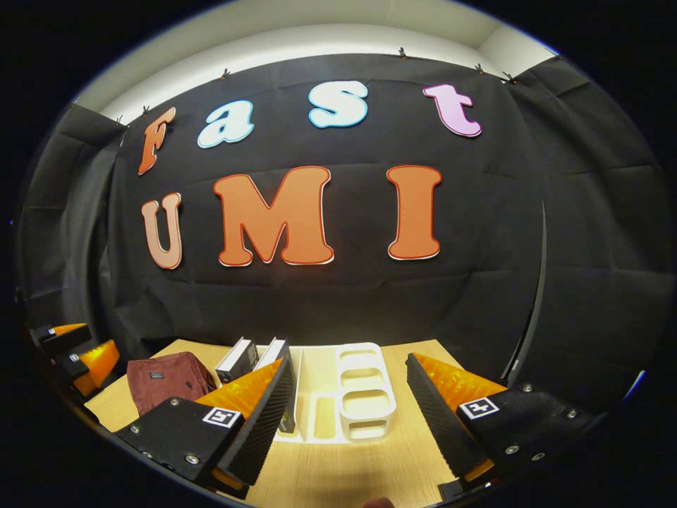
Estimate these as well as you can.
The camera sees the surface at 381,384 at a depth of 365 mm.
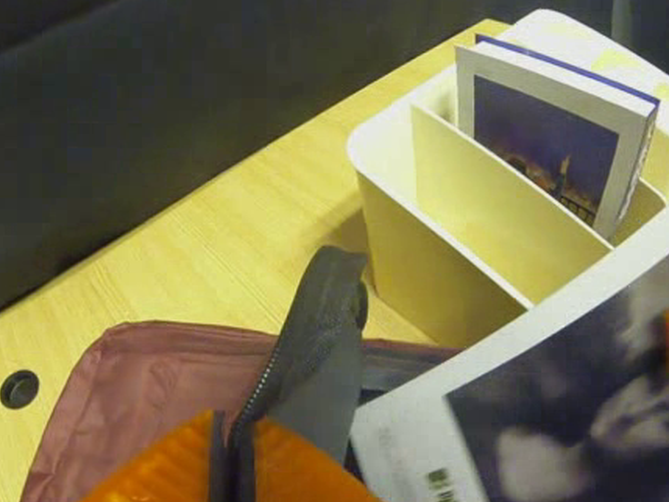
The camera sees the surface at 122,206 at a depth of 534 mm.
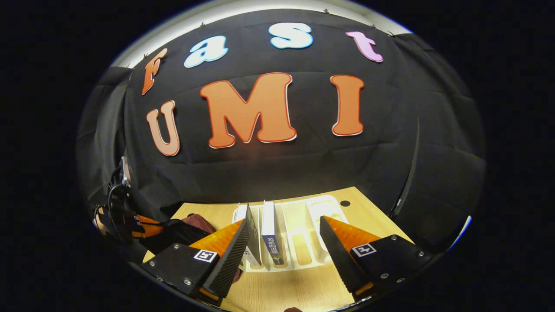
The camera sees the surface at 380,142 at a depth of 576 mm.
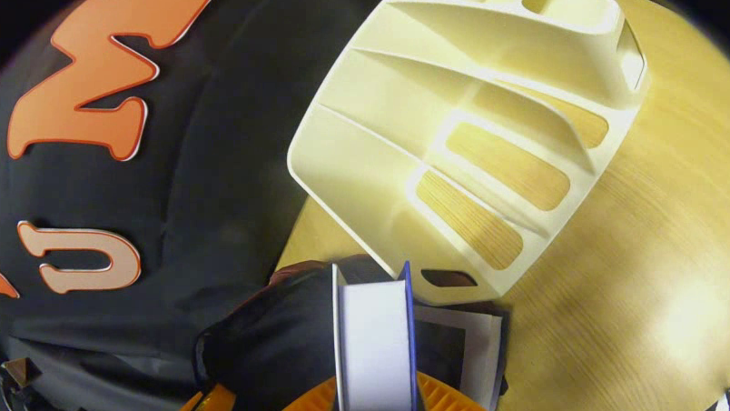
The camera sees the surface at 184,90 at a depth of 352 mm.
